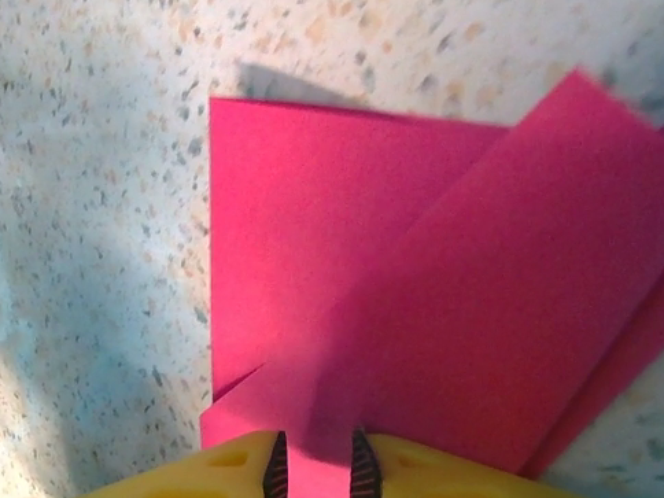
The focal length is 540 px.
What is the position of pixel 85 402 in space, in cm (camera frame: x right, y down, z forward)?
(-7.3, 4.5, 15.4)

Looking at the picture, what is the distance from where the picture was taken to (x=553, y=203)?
0.212 feet

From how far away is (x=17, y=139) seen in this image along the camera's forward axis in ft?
0.484

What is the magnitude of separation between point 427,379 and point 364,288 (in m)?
0.016

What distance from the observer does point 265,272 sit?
0.095 meters

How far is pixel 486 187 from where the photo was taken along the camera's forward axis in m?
0.069

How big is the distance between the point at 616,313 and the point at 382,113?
4.1cm

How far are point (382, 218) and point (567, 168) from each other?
0.085 ft

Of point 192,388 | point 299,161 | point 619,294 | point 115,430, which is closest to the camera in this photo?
point 619,294

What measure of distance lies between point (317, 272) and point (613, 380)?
0.145ft

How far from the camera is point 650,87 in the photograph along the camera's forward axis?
5.9cm

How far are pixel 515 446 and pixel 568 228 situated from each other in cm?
3.1

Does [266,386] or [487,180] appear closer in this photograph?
[487,180]

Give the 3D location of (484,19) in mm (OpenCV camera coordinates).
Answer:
(19, -29, 68)

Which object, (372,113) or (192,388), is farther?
(192,388)

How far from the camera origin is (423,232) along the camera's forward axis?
7.5 centimetres

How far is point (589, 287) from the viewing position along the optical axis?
64 mm

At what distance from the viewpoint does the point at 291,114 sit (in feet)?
0.280

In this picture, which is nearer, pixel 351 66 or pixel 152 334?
pixel 351 66

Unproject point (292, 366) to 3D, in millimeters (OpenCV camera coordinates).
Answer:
(-7, 21, 95)

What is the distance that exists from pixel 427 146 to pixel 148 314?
82mm

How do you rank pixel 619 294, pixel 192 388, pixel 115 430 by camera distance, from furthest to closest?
1. pixel 115 430
2. pixel 192 388
3. pixel 619 294

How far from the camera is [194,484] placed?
2.74 inches
